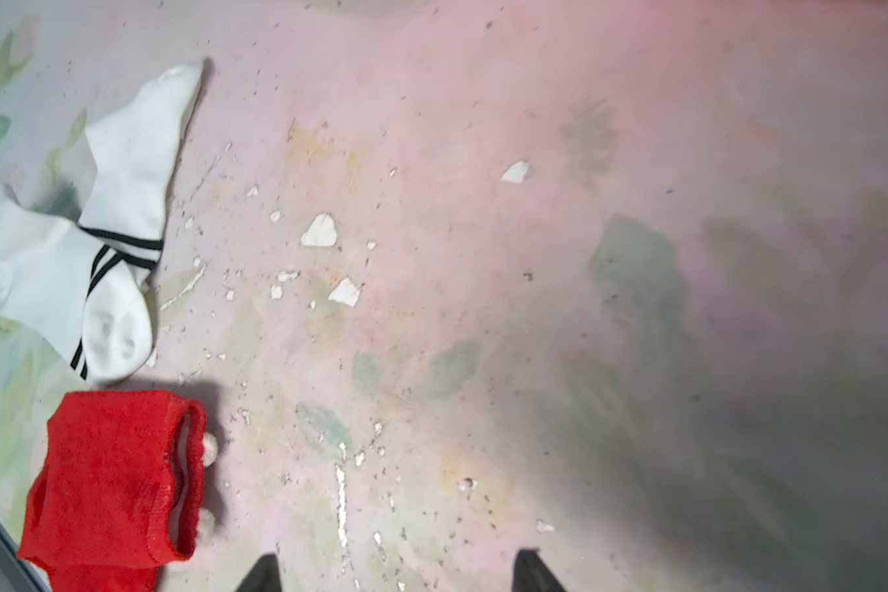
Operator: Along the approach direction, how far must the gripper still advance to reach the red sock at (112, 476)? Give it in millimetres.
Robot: 112mm.
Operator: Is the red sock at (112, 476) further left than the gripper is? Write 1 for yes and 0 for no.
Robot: 1
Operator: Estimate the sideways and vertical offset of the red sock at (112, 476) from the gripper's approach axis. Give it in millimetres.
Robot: Left: 147mm, then down: 89mm.
